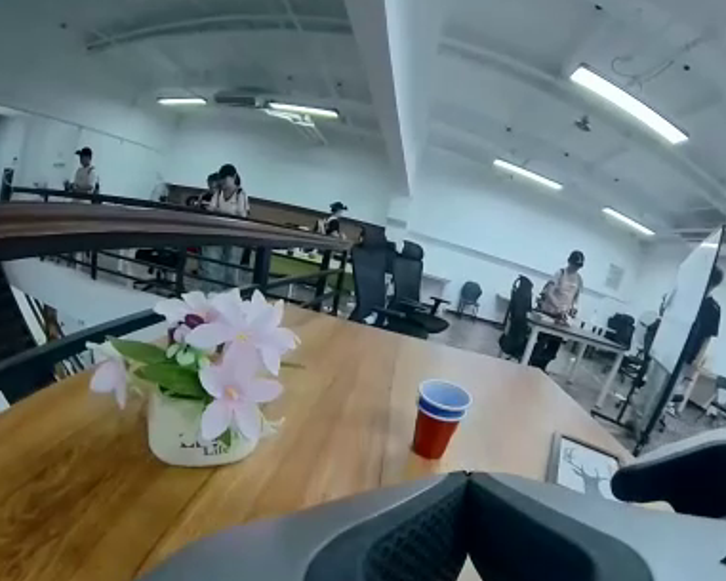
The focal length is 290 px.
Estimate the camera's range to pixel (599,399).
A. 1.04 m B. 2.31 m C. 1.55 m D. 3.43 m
B
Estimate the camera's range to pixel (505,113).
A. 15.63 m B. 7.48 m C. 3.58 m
C
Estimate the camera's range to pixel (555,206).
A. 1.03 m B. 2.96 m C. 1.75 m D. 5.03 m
D
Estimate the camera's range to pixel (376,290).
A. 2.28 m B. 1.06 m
A
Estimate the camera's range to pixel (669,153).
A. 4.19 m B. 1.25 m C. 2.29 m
C
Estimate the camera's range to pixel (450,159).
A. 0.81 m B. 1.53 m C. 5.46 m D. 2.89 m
C
